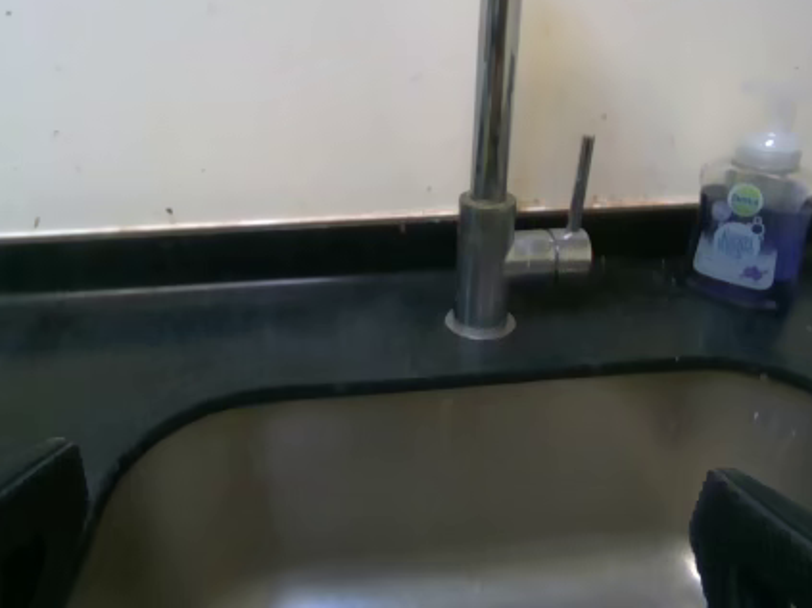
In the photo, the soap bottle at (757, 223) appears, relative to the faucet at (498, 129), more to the right.
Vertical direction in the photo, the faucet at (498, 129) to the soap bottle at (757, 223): down.
